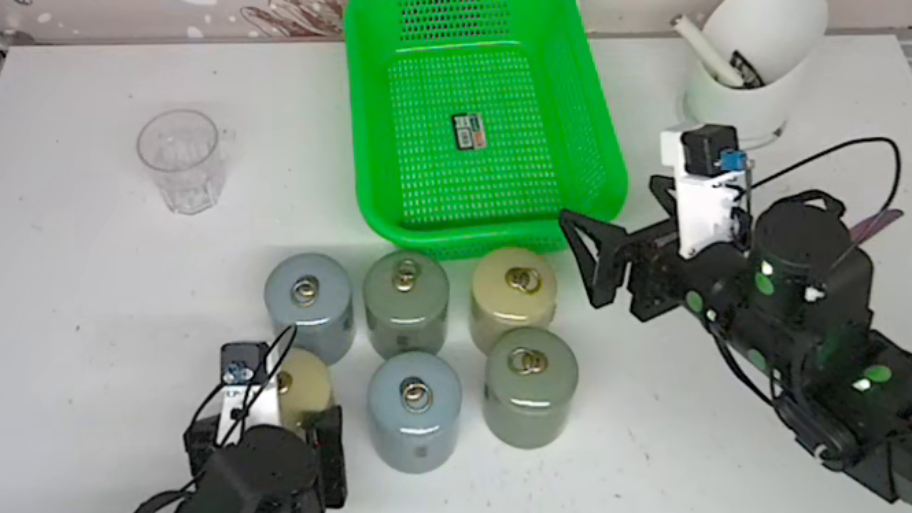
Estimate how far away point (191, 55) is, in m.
1.238
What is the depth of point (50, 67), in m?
1.231
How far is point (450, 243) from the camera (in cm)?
92.9
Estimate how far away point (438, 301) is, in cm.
91.7
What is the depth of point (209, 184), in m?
1.050
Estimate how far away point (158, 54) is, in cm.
122.7
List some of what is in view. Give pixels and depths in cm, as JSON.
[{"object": "white spoon in holder", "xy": [741, 67], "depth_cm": 113.5}]
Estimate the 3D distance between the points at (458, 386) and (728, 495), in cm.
26.4
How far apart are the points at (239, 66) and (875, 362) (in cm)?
82.0
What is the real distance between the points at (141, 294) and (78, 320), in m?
0.067
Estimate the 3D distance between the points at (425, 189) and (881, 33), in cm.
62.2
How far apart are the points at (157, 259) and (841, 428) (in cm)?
69.5
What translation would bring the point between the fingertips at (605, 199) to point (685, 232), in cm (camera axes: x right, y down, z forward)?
3.7, 1.6, -10.0
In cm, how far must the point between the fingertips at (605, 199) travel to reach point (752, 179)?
15.6
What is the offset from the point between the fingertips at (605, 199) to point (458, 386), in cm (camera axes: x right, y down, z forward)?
-11.6, 16.2, 4.6
